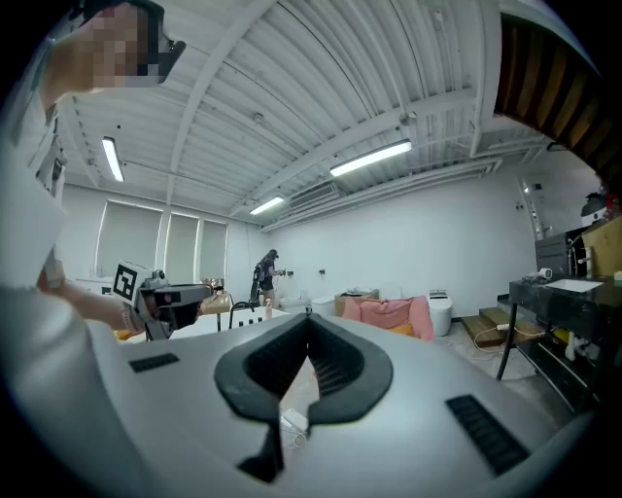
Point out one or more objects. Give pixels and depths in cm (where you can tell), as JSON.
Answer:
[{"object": "armchair", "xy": [387, 316], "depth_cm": 94.0}, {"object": "person", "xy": [263, 279]}]

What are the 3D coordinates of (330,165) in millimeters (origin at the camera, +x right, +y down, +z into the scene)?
(378, -1337, 2393)

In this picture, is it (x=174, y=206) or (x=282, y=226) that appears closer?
(x=174, y=206)

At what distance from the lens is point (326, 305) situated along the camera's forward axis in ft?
8.479

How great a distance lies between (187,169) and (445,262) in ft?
15.996

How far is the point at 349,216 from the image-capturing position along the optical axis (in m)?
3.342

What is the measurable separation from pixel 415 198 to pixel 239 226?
4.719 metres

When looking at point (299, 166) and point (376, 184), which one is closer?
point (299, 166)

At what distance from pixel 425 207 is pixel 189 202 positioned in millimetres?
5345

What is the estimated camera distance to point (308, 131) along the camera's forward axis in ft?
5.649

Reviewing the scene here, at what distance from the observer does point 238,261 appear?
4.148 metres

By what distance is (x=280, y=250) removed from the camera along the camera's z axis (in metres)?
4.739

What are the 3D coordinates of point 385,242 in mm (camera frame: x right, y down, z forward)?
(1513, 15, 2727)

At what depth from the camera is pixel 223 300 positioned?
2.420 metres

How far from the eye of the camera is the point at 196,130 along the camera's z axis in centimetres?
139.7

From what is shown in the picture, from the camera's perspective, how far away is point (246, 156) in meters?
2.070

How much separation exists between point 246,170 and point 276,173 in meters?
0.561

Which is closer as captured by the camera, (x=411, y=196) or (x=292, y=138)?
(x=292, y=138)
